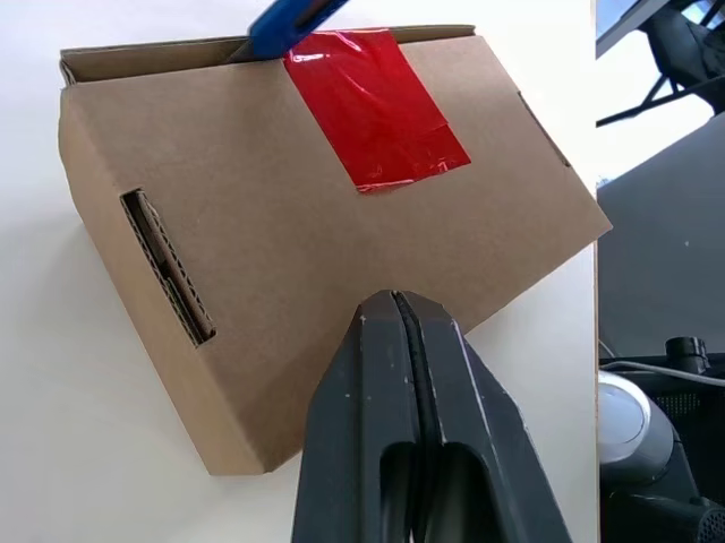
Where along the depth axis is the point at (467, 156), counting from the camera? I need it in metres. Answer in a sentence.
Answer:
Looking through the camera, the point at (467, 156) is about 0.135 meters away.
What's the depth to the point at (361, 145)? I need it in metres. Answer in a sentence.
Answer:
The depth of the point at (361, 145) is 0.119 meters.
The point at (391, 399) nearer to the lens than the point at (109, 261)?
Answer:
yes
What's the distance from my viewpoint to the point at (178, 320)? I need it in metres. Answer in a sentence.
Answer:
The estimated depth of the point at (178, 320) from the camera is 0.085 meters.
